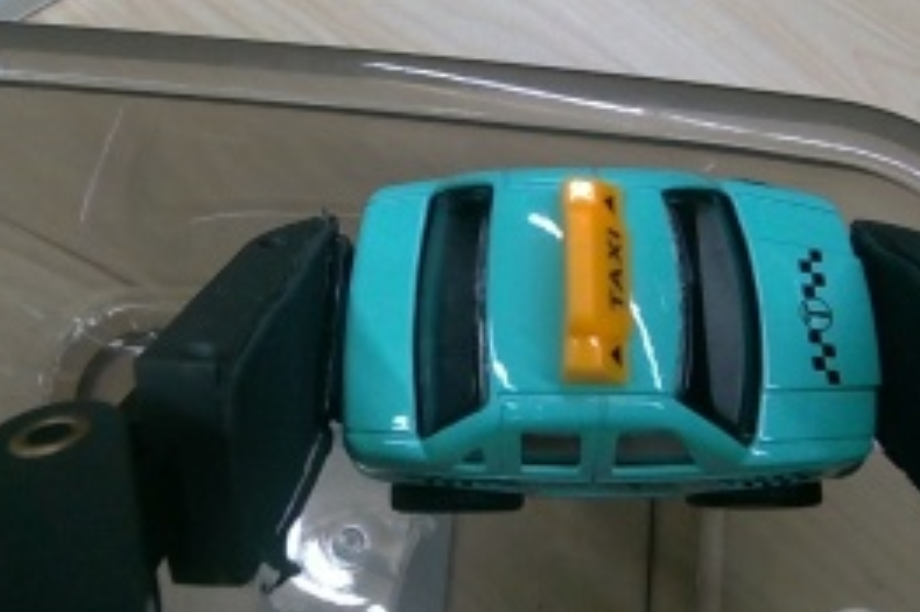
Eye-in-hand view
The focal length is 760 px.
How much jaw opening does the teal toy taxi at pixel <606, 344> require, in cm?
3.6 cm or so.
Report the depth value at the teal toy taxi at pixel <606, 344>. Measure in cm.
Roughly 7.7 cm.
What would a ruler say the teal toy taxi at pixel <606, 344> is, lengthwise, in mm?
I'd put the teal toy taxi at pixel <606, 344> at 58 mm.
